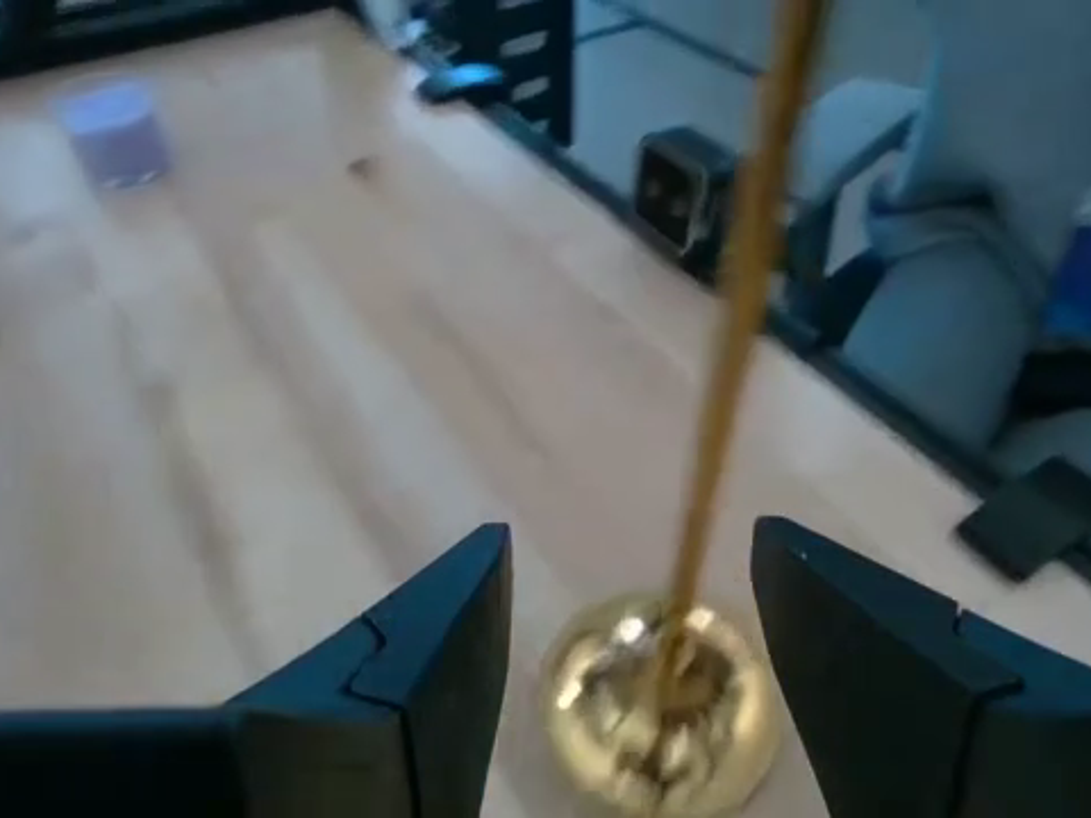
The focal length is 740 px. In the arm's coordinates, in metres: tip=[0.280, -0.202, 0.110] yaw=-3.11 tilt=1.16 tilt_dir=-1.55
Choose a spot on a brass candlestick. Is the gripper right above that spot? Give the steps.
Brass candlestick: at (660, 703)
Going straight down, the gripper lands at: (595, 816)
Error right in the picture ≈ 0.018 m
Error up in the picture ≈ 0.022 m
Picture right, in the arm's axes = (cos(yaw), sin(yaw)) = (cos(-3.11), sin(-3.11)) = (-1.000, -0.032)
Picture up, in the arm's axes = (-sin(yaw), cos(yaw)) = (0.032, -1.000)
Move = error right × picture right + error up × picture up = 0.018 × (-1.000, -0.032) + 0.022 × (0.032, -1.000) = (-0.017, -0.023) m
Goal = tip + move = (0.280, -0.202) + (-0.017, -0.023) = (0.263, -0.225) m
Length of the move = √((-0.017)² + (-0.023)²) = 0.029 m
Lined up (within 0.02 m)? 0.029 ≥ 0.02, so no
